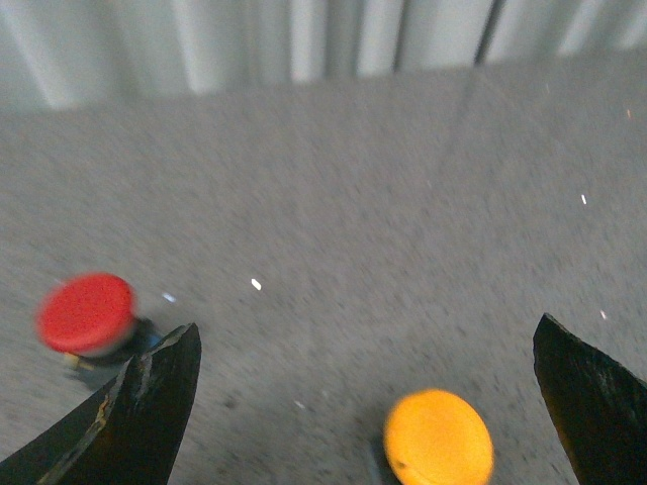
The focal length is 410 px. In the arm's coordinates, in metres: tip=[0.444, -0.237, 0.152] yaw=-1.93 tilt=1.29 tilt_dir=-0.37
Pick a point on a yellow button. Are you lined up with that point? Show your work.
Yellow button: pixel (437, 439)
Where the gripper would land, going straight down: (322, 476)
Error right in the image ≈ 0.033 m
Error up in the image ≈ -0.008 m, ignoring height (the point only appears above the landing spot because of the viewpoint)
Image right, in the arm's axes = (cos(yaw), sin(yaw)) = (cos(-1.93), sin(-1.93)) = (-0.352, -0.936)
Image up, in the arm's axes = (-sin(yaw), cos(yaw)) = (0.936, -0.352)
Move = error right × image right + error up × image up = 0.033 × (-0.352, -0.936) + (-0.008) × (0.936, -0.352) = (-0.019, -0.028) m
Goal = tip + move = (0.444, -0.237) + (-0.019, -0.028) = (0.425, -0.265) m
Distance to move = √((-0.019)² + (-0.028)²) = 0.034 m
Lined up (within 0.02 m)? 0.034 ≥ 0.02, so no
